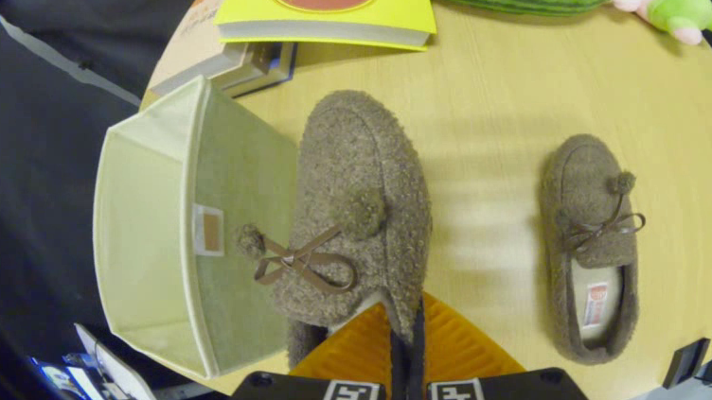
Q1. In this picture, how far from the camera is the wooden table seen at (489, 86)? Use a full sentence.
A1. In this image, the depth of the wooden table seen at (489, 86) is roughly 0.295 m.

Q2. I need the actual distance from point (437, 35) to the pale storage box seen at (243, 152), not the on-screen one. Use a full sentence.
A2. A straight line from point (437, 35) to the pale storage box seen at (243, 152) would be 0.292 m long.

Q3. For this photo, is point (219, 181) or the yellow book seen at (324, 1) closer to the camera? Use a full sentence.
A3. Comparing how far point (219, 181) and the yellow book seen at (324, 1) are from the camera, the nearer is point (219, 181).

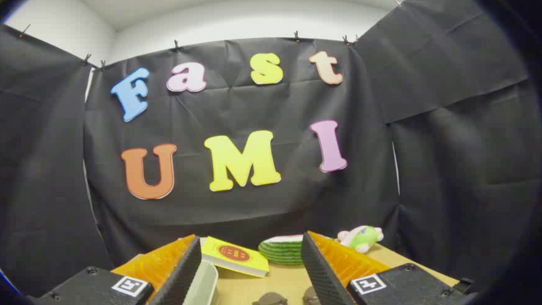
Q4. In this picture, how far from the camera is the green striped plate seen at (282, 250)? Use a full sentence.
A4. In this image, the depth of the green striped plate seen at (282, 250) is roughly 0.643 m.

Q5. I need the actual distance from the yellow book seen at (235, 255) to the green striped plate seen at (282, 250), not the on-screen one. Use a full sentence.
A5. A straight line from the yellow book seen at (235, 255) to the green striped plate seen at (282, 250) would be 0.178 m long.

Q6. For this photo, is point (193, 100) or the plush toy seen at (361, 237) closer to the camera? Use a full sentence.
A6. Comparing how far point (193, 100) and the plush toy seen at (361, 237) are from the camera, the nearer is the plush toy seen at (361, 237).

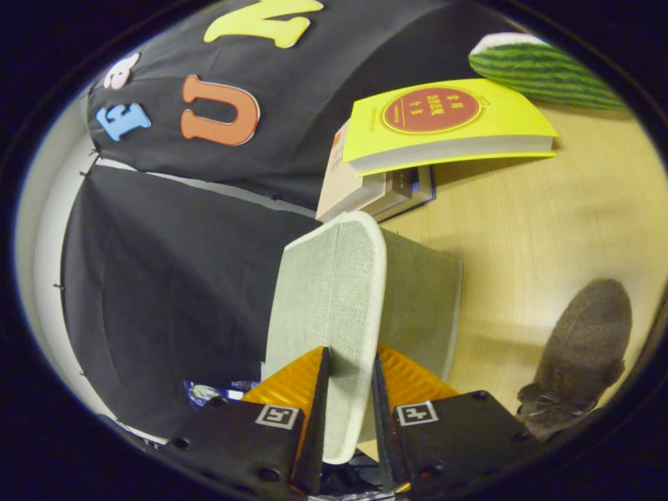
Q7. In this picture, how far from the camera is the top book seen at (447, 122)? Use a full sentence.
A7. In this image, the depth of the top book seen at (447, 122) is roughly 0.191 m.

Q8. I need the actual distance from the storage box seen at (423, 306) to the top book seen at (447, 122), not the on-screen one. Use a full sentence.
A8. A straight line from the storage box seen at (423, 306) to the top book seen at (447, 122) would be 0.234 m long.

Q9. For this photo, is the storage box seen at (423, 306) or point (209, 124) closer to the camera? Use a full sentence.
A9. Comparing how far the storage box seen at (423, 306) and point (209, 124) are from the camera, the nearer is the storage box seen at (423, 306).

